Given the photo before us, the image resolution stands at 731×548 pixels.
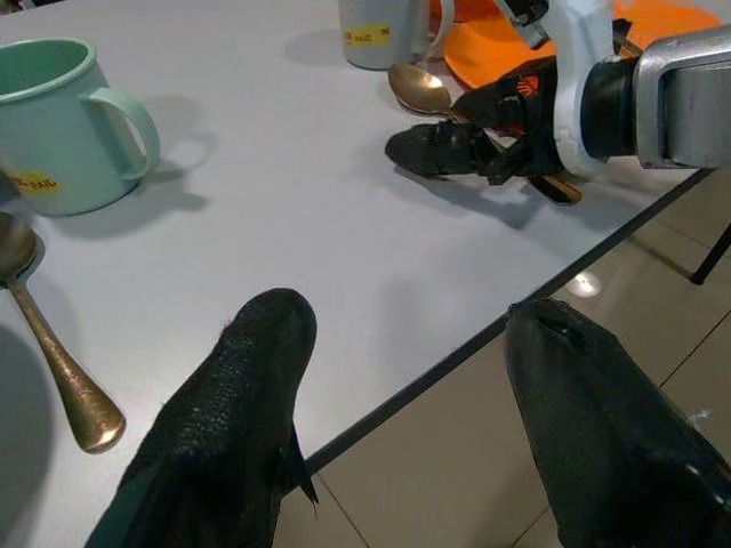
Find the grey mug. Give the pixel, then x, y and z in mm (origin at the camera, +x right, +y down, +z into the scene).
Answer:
(383, 27), at (9, -203, 375)

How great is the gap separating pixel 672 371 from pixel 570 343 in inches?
41.93

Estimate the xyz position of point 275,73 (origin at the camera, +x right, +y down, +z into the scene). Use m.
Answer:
(-0.086, -0.183, 0.413)

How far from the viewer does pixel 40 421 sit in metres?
0.203

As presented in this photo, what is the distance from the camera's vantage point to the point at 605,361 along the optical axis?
0.071 meters

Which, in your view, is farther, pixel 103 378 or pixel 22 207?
pixel 22 207

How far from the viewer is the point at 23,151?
0.251m

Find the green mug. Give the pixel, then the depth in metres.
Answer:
(63, 127), 0.251 metres

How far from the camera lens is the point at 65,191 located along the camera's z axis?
10.88 inches

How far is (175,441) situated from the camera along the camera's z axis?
0.058 m

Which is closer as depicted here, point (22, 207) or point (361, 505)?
point (22, 207)

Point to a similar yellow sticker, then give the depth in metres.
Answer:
[33, 184], 0.271 metres

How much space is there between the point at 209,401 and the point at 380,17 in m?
0.382

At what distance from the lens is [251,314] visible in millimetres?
84

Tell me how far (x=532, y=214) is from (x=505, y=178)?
1.59 inches

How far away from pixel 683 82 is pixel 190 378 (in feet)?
0.715

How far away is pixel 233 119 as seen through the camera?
0.364 meters

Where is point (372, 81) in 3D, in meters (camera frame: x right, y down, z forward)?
(0.001, -0.166, 0.393)

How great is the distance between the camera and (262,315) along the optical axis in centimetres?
8.3

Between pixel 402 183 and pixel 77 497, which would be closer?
pixel 77 497
